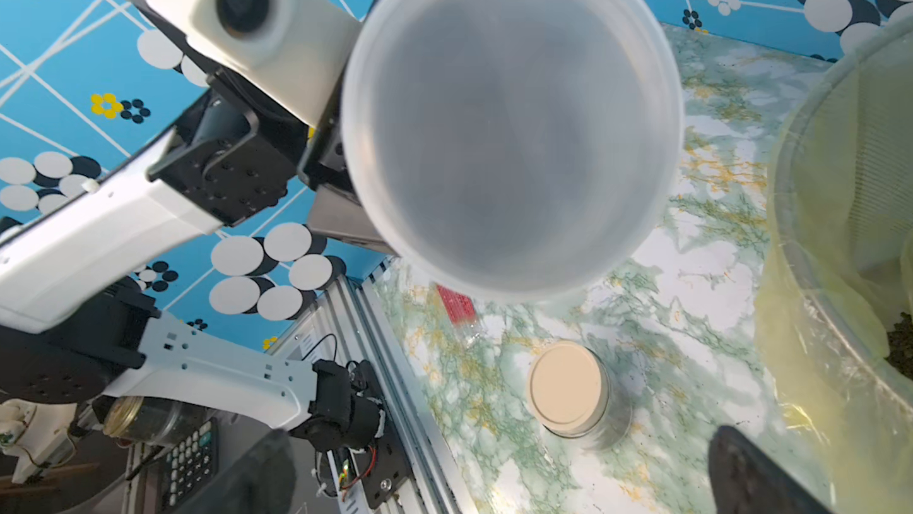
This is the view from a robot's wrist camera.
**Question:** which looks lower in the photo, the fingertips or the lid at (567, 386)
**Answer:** The fingertips

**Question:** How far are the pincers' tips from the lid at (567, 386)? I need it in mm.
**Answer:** About 335 mm

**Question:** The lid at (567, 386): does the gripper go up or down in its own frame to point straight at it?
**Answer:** Down

